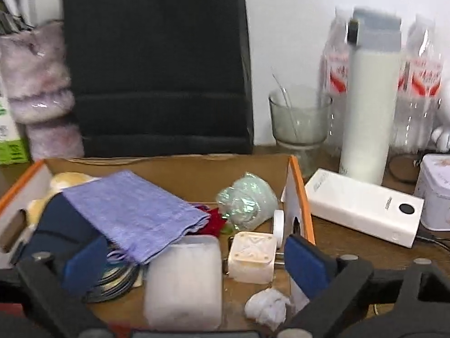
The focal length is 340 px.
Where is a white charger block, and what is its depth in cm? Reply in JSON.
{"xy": [253, 252], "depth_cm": 30.4}
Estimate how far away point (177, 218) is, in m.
0.328
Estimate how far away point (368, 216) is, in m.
0.333
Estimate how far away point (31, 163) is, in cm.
57.7
